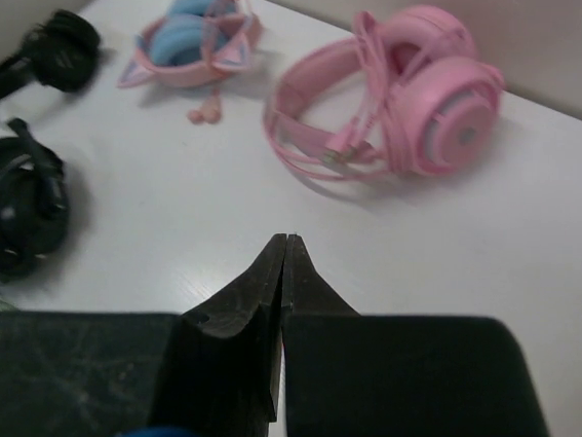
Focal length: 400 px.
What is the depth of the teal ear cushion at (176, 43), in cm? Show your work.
True size ~ 5.3 cm
Endpoints: (176, 16), (176, 65)
Apparent size = 65 - 16 = 49 px
Depth = focal length * true size / apparent size = 400 * 5.3 / 49 = 43.3 cm
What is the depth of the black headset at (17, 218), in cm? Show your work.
True size ~ 16.1 cm
Endpoints: (17, 119), (17, 277)
Apparent size = 277 - 119 = 158 px
Depth = focal length * true size / apparent size = 400 * 16.1 / 158 = 40.8 cm
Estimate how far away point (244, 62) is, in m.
0.43
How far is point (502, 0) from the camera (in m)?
0.34
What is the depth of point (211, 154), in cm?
44.8
